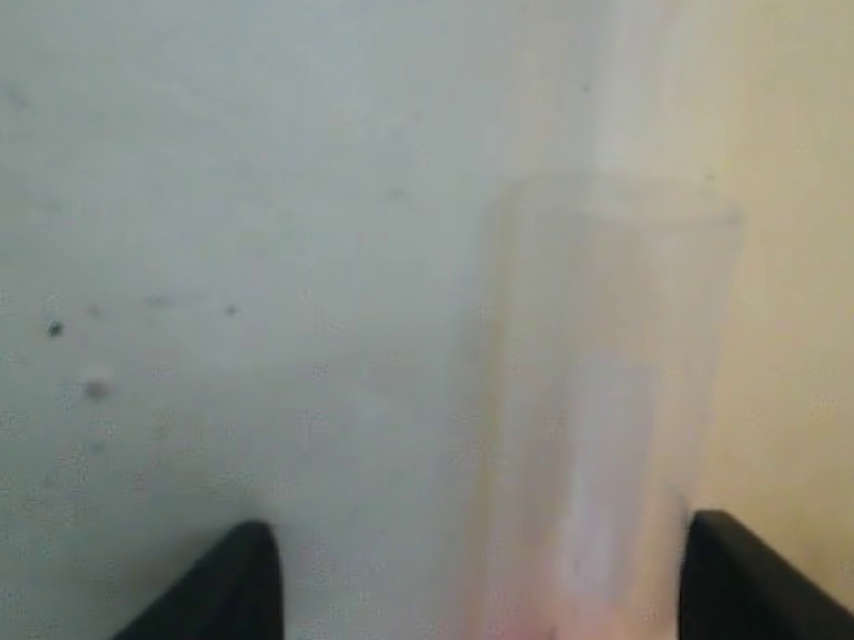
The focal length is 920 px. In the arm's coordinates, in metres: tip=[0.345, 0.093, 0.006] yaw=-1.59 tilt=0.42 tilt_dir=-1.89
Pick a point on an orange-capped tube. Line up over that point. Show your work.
Orange-capped tube: pixel (617, 268)
Spot straight below the gripper: (446, 546)
Offset right in the image ≈ 0.019 m
Offset up in the image ≈ 0.040 m
Image right, in the arm's axes = (cos(yaw), sin(yaw)) = (cos(-1.59), sin(-1.59)) = (-0.019, -1.000)
Image up, in the arm's axes = (-sin(yaw), cos(yaw)) = (1.000, -0.019)
Move = offset right × image right + offset up × image up = 0.019 × (-0.019, -1.000) + 0.040 × (1.000, -0.019) = (0.040, -0.020) m
Target = tip + move = (0.345, 0.093) + (0.040, -0.020) = (0.385, 0.073) m
Length of the move = √(0.040² + (-0.020)²) = 0.045 m
Lined up before moving (within 0.02 m)? 0.045 ≥ 0.02, so no
